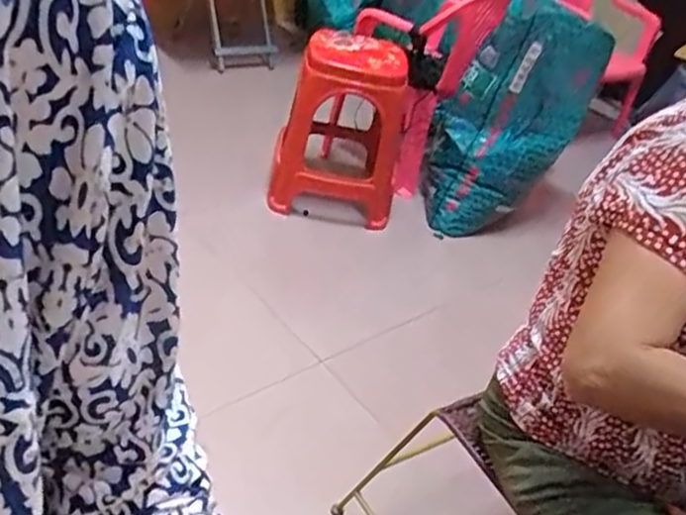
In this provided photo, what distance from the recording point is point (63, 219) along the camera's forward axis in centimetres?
20.4

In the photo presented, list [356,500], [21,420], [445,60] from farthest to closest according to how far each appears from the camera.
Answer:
1. [445,60]
2. [356,500]
3. [21,420]

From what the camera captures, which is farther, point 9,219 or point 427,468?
point 427,468

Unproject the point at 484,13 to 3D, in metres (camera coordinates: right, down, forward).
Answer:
(0.365, -0.629, 1.697)

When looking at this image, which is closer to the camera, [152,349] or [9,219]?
[9,219]

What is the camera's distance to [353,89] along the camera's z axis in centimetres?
158.0

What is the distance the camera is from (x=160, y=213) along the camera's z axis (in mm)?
248

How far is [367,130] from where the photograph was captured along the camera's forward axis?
1909mm

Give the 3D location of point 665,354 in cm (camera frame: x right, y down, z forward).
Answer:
(28.2, 8.4, 57.4)

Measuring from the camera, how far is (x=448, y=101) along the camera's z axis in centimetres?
174.7

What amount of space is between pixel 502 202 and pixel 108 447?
64.89 inches

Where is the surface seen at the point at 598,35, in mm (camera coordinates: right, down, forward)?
(615, -535, 1584)

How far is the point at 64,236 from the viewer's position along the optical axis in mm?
205

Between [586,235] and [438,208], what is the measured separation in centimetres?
110.7

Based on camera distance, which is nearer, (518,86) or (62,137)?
(62,137)

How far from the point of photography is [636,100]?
2537 millimetres

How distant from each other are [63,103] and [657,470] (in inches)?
28.70

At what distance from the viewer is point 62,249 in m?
0.206

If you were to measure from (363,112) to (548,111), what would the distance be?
1.696 feet

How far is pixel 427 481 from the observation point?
1153 mm

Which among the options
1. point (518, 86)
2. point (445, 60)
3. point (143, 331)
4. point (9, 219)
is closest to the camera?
point (9, 219)

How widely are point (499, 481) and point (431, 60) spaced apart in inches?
53.82

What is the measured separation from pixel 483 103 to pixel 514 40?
0.163 meters
